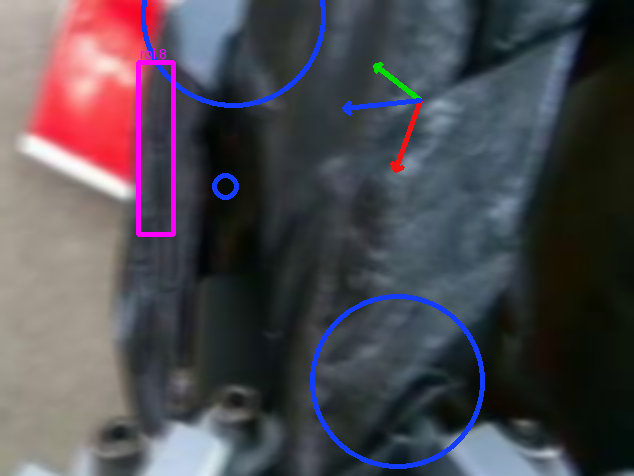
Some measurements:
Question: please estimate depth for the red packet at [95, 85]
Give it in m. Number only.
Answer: 0.333

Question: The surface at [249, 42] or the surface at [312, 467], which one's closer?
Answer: surface at [312, 467]

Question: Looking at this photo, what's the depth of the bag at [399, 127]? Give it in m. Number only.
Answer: 0.089

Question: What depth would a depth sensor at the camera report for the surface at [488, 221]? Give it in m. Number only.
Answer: 0.094

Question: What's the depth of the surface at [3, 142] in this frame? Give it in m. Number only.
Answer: 0.329

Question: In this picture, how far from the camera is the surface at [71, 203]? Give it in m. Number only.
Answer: 0.345

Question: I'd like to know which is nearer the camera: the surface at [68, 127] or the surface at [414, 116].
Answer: surface at [414, 116]

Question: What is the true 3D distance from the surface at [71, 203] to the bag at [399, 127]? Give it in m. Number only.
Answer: 0.302

